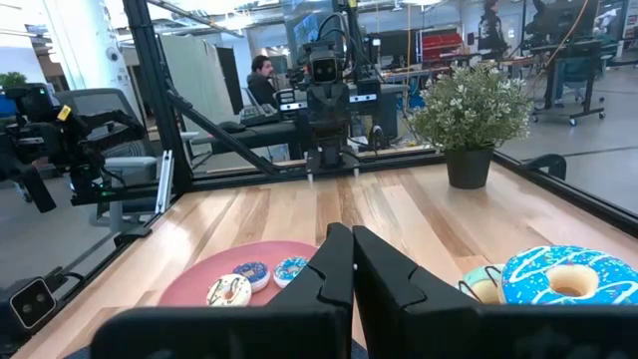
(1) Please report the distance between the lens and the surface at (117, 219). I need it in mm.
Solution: 1455 mm
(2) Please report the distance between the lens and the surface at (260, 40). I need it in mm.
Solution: 3964 mm
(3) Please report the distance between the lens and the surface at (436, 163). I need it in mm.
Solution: 766 mm
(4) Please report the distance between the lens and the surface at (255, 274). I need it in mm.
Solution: 385 mm
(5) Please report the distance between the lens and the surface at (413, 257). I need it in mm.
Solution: 420 mm
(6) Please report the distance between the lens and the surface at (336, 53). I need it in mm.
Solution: 611 mm
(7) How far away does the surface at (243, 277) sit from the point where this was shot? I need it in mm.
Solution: 359 mm
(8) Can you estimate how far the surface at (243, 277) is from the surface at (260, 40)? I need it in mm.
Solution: 4101 mm
